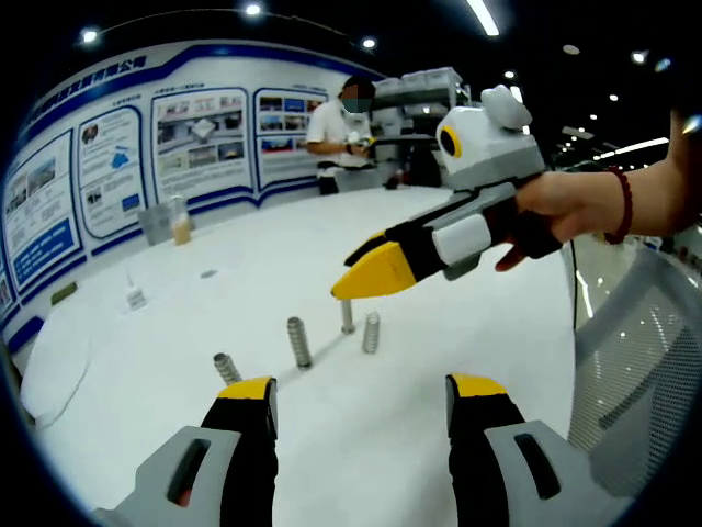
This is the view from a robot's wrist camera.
Between pixel (464, 167) and pixel (237, 345), the one that comes first in depth is pixel (464, 167).
The z-distance from the camera to the bare metal pin near (348, 316) is 25.2 cm.
Between pixel (238, 204) and pixel (256, 265), the one more in the foreground is pixel (256, 265).
From the viewpoint of this photo, pixel (521, 397) is 15.0 cm away.
In terms of distance to the camera, between pixel (512, 113) and pixel (259, 98) the larger belongs to pixel (259, 98).
Between the bare metal pin near (348, 316) and pixel (512, 113), the distance is 24.5 cm.
